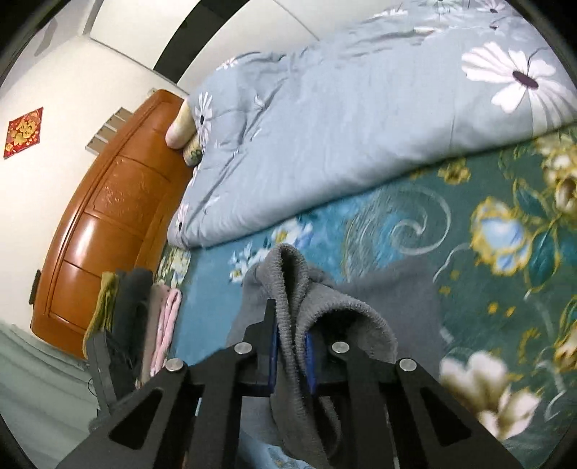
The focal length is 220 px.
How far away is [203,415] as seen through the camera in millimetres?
46

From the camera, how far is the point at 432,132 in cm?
20.8

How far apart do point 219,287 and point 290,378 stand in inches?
17.61

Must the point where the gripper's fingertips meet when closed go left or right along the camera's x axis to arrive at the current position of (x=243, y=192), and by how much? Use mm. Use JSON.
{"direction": "left", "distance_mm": 106}

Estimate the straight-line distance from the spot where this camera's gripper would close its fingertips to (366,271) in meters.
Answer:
0.161

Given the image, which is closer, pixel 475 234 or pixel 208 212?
pixel 475 234

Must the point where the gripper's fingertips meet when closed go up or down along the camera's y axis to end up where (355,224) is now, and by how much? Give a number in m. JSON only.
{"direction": "up", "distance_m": 0.068}

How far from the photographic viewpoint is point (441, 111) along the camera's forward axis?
19.8 centimetres

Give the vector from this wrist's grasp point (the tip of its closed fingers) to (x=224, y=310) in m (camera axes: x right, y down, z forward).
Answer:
(-0.137, 0.099, 0.324)

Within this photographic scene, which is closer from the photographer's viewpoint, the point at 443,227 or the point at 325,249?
the point at 443,227

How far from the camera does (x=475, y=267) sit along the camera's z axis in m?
0.163

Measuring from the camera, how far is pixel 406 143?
0.234m

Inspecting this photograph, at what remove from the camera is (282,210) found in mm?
402

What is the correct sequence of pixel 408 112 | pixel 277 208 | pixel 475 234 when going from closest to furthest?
pixel 475 234 → pixel 408 112 → pixel 277 208

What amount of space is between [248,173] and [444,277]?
1.618 ft

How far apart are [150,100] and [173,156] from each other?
1.938 feet

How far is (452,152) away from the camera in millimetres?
205

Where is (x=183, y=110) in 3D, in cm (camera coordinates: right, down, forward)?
(-55.6, -73.1, 92.8)

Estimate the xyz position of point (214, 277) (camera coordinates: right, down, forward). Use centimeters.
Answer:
(-18.6, 7.6, 54.2)

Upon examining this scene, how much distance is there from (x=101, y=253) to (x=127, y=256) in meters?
0.148

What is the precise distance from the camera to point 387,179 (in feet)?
0.910

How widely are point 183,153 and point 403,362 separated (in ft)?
4.950

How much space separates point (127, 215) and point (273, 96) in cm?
92.8

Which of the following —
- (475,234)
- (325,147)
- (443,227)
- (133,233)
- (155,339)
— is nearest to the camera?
(475,234)

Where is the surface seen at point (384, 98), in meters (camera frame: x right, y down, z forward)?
(0.169, -0.259, 0.294)

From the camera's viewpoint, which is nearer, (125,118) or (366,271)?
(366,271)

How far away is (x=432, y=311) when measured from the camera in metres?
0.158
